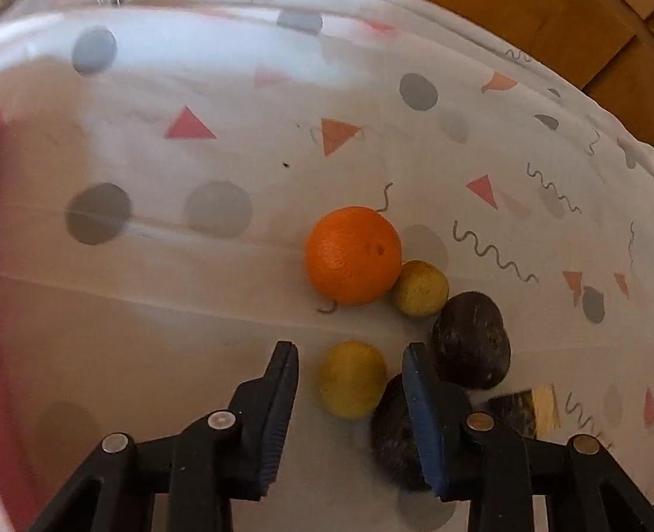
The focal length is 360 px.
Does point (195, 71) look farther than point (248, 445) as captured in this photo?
Yes

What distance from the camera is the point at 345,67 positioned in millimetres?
213

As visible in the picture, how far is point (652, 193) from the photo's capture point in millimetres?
302

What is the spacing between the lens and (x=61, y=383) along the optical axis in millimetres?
102

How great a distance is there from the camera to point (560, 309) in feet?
0.647

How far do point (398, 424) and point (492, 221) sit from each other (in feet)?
0.479

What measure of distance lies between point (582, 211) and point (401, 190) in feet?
0.626

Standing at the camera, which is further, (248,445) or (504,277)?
(504,277)

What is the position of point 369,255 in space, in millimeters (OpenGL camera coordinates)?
(15, 4, -132)

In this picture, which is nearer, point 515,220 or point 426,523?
point 426,523

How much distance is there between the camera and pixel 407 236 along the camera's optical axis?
0.598ft

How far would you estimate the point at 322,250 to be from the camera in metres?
0.134

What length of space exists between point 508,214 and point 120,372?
0.234m

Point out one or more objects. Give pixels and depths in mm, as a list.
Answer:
- small dark-skinned chunk (526, 409): 129 mm
- small yellow fruit (353, 378): 122 mm
- orange (353, 254): 131 mm

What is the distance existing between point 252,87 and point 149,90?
0.061 metres

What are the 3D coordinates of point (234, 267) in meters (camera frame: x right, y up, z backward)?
(-0.038, -0.001, -0.144)

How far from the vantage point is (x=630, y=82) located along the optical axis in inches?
11.98

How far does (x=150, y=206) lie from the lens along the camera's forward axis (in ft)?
0.466
